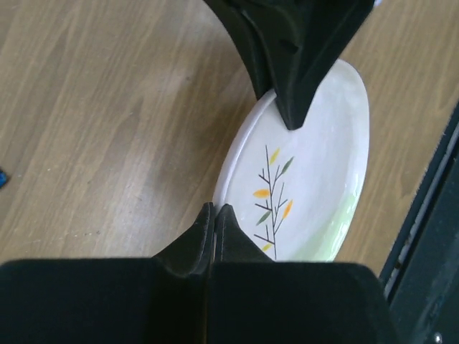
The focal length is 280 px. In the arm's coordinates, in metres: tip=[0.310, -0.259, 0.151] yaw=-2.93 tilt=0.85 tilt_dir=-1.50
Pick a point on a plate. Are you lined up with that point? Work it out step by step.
Plate: at (292, 184)
Going straight down, the gripper lands at: (204, 189)
Error right in the image: about 0.054 m
Error up in the image: about 0.011 m
Image right, in the arm's axes = (cos(yaw), sin(yaw)) = (cos(-2.93), sin(-2.93)) = (-0.978, -0.210)
Image up, in the arm's axes = (-sin(yaw), cos(yaw)) = (0.210, -0.978)
Move = error right * image right + error up * image up = 0.054 * (-0.978, -0.210) + 0.011 * (0.210, -0.978) = (-0.051, -0.022) m
Goal = tip + move = (0.310, -0.259) + (-0.051, -0.022) = (0.259, -0.281) m
Distance to move = sqrt((-0.051)^2 + (-0.022)^2) = 0.056 m
Lined up (within 0.02 m)? 0.056 >= 0.02, so no
